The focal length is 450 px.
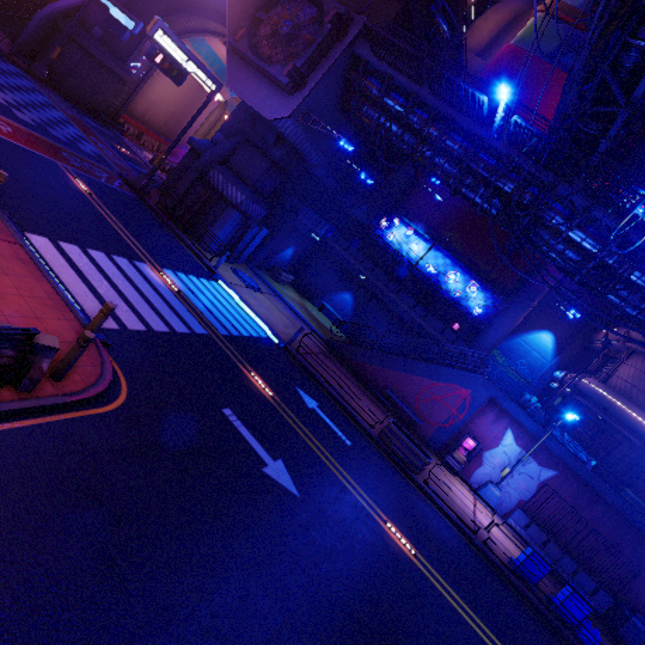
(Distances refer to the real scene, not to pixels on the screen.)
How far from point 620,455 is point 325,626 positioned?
25304mm

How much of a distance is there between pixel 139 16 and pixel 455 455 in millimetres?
36541

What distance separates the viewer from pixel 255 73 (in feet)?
67.7

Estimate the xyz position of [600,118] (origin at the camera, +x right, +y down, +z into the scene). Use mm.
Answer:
(9637, -7107, 15120)

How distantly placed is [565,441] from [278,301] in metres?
16.7

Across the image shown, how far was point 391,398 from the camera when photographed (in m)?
25.1

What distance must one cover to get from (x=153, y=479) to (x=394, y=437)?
482 inches

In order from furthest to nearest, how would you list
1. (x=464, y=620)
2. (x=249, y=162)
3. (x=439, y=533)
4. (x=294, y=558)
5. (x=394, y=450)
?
(x=249, y=162)
(x=394, y=450)
(x=439, y=533)
(x=464, y=620)
(x=294, y=558)

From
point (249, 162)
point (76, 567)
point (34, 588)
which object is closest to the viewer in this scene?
point (34, 588)

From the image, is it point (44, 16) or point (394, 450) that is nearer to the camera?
point (394, 450)

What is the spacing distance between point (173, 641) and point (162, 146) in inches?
1680

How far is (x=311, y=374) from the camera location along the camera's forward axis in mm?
19928

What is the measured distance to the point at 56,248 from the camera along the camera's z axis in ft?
41.0

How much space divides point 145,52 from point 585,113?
58.7ft

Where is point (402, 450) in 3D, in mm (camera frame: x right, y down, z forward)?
(3229, 5074, 18774)

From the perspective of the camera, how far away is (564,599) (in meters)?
17.6

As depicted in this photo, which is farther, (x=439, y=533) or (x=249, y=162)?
(x=249, y=162)

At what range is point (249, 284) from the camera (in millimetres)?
24220

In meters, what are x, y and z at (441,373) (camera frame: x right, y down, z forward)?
(6.33, 2.57, 24.28)

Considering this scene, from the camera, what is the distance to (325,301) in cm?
3327

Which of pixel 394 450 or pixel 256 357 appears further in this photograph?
pixel 394 450

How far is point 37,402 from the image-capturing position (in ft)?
24.4

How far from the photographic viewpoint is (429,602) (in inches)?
474
